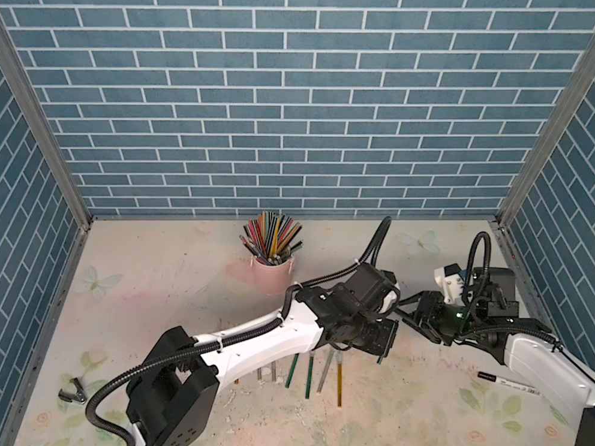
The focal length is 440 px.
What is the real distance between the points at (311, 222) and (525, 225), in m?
0.58
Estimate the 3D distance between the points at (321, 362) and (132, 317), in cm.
45.5
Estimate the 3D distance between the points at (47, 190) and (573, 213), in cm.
124.4
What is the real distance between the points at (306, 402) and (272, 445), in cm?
10.8
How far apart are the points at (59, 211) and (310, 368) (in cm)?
75.8
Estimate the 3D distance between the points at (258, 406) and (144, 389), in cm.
41.8
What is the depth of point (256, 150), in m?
1.10
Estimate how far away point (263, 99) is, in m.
0.99
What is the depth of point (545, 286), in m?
1.11
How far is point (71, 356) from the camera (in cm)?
97.4
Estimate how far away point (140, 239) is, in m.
1.19
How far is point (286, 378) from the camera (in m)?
0.93
